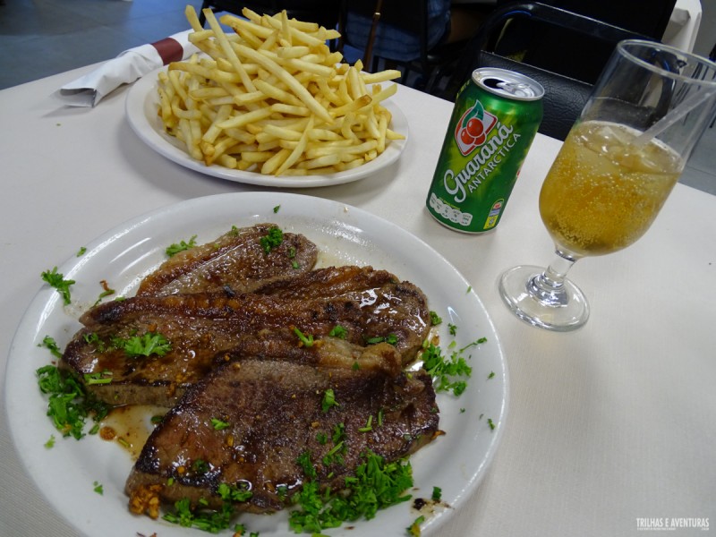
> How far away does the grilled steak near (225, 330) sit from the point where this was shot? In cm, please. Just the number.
35.7
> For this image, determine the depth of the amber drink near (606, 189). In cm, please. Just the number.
37.2
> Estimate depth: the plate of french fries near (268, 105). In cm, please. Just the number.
49.3
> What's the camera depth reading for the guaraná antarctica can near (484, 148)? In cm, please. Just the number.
43.1
